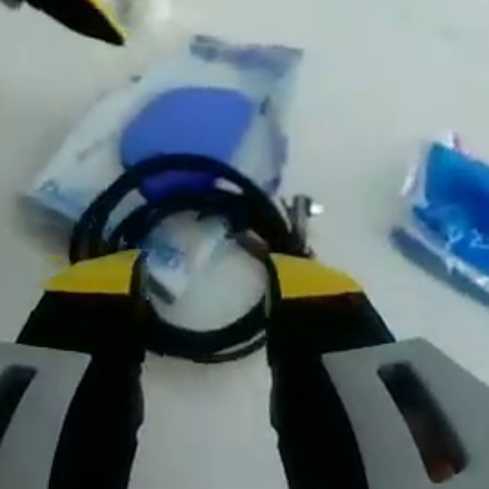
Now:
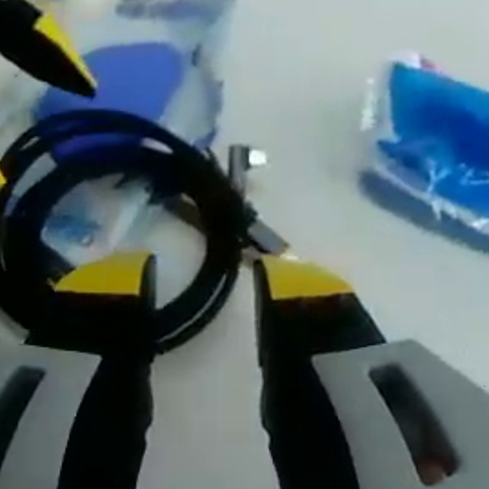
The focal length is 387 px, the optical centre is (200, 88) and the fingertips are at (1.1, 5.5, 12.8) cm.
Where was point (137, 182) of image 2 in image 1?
[215, 218]
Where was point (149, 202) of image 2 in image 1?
[226, 236]
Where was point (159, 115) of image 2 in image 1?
[229, 157]
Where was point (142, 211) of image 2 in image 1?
[220, 244]
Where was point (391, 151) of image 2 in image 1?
[422, 216]
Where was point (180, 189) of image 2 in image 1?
[249, 227]
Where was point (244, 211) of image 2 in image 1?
[305, 252]
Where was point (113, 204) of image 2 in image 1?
[194, 235]
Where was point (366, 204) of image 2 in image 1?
[396, 256]
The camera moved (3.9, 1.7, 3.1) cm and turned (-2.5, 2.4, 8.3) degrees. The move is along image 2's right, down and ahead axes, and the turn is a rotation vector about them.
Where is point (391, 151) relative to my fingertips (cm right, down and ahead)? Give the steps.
Same point in image 1: (422, 216)
Lens distortion: too large to triangulate
Depth ≈ 16.8 cm
Right of the camera ≈ 9.2 cm
Down from the camera ≈ 3.0 cm
Offset = (right, down, depth) − fingertips = (9.2, 3.0, 16.8) − (1.1, 5.5, 12.8) = (8.1, -2.5, 4.0) cm
If I closed now, would that point be between the fingertips? no
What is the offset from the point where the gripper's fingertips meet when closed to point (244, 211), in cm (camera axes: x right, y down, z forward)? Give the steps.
Same point in image 1: (305, 252)
Lens distortion: too large to triangulate
Depth ≈ 15.1 cm
Right of the camera ≈ 1.8 cm
Down from the camera ≈ 5.0 cm
Offset = (right, down, depth) − fingertips = (1.8, 5.0, 15.1) − (1.1, 5.5, 12.8) = (0.7, -0.5, 2.3) cm
If I closed now, would that point be between the fingertips? no
